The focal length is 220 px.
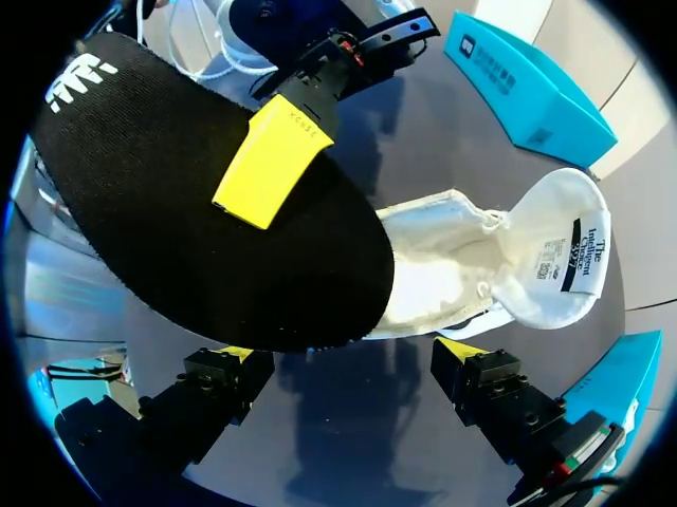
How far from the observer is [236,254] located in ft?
0.203

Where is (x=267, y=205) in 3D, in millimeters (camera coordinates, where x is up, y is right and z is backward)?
(17, -27, -64)

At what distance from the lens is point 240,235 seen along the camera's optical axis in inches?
2.46

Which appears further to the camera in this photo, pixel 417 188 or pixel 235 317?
pixel 417 188

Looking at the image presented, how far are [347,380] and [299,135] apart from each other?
7.89 inches

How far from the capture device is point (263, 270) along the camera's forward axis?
0.223ft

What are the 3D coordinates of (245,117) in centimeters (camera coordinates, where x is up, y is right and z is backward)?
(4.9, -3.7, -5.9)

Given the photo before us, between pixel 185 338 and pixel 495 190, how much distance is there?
0.425 metres

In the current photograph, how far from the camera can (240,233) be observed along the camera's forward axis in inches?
2.46

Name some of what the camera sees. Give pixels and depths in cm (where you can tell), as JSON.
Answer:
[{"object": "white low-cut fabric shoe", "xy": [443, 263]}, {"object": "flat foam insole", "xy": [179, 255], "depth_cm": 4.9}]

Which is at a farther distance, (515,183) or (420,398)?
(515,183)

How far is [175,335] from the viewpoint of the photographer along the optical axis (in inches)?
7.58

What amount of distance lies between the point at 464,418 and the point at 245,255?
0.102 m

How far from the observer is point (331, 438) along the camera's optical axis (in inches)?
6.81

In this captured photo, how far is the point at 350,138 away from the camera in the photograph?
0.830ft

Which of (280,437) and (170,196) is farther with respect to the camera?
(280,437)

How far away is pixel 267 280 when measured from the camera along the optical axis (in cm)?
6.9

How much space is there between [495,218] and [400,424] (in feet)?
0.676
